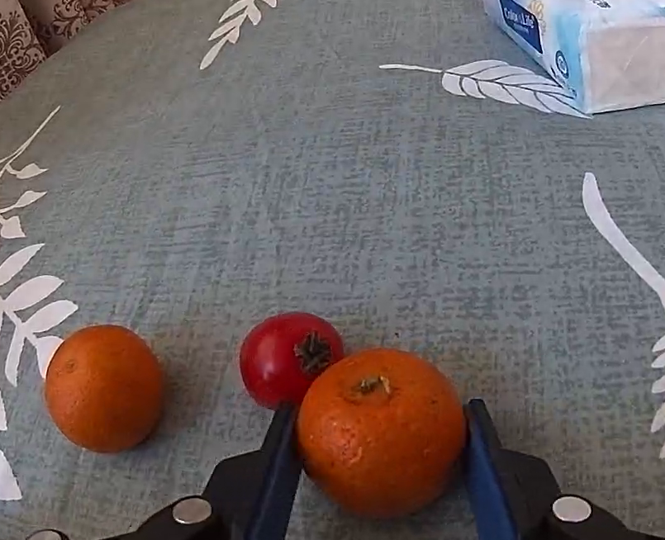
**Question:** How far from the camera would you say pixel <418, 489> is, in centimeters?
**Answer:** 9.7 centimeters

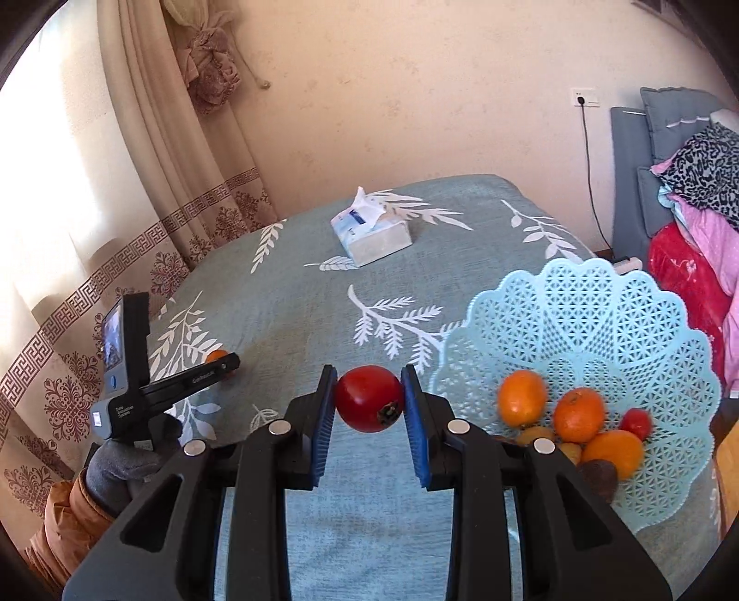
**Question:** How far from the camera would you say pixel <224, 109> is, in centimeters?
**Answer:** 86.1 centimeters

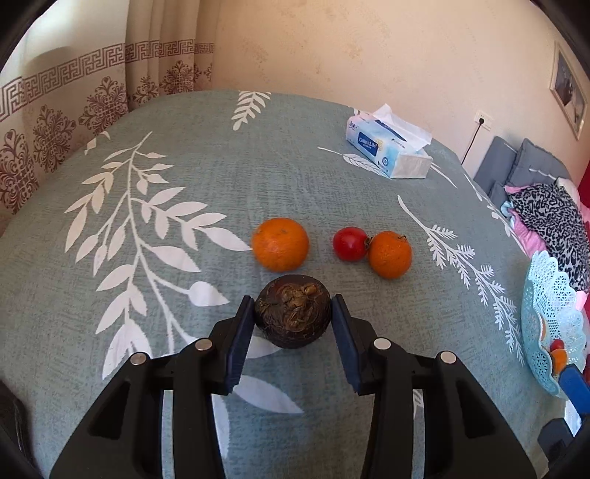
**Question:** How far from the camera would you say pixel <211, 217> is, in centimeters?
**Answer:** 18.7 centimeters

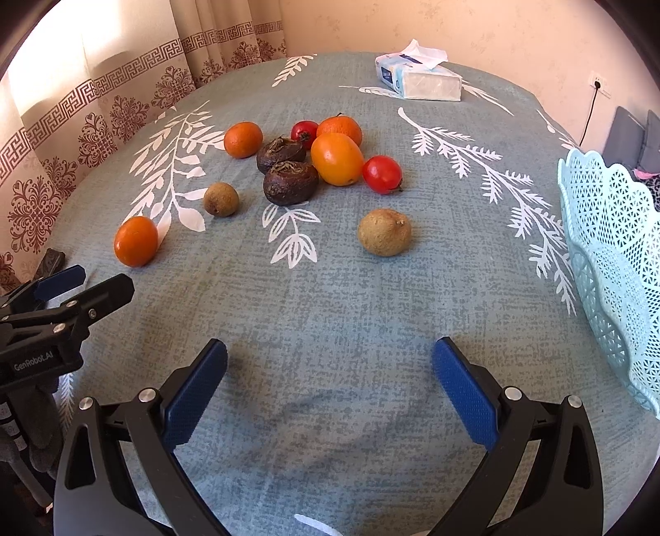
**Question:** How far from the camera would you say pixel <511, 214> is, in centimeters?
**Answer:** 14.9 centimeters

